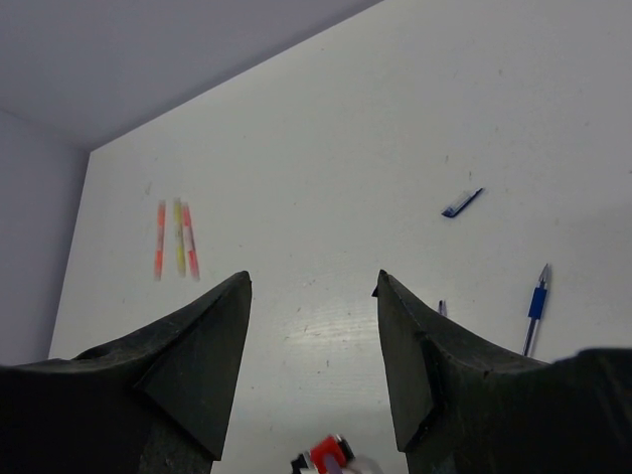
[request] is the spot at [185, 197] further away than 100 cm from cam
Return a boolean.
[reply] False
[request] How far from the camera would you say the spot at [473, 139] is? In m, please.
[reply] Roughly 0.448 m.
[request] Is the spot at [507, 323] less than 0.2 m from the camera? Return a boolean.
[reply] False
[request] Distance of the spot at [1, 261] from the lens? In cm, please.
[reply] Roughly 78.2 cm.
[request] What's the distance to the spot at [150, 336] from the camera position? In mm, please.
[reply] Roughly 87 mm.
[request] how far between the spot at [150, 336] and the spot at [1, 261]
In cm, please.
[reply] Roughly 90.6 cm.
